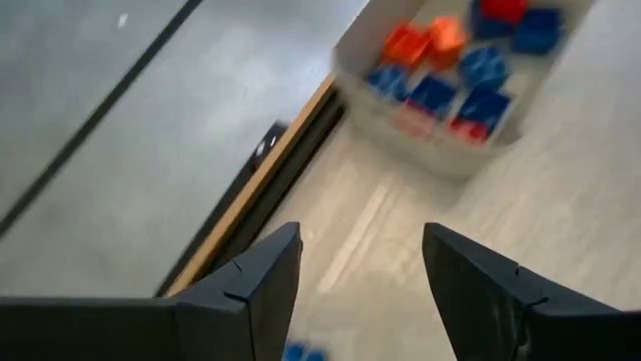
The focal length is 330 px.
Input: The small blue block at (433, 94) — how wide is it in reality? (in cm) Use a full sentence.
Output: The small blue block at (433, 94) measures 3.1 centimetres across.
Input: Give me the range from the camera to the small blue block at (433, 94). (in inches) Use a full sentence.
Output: The small blue block at (433, 94) lies at roughly 10.5 inches from the camera.
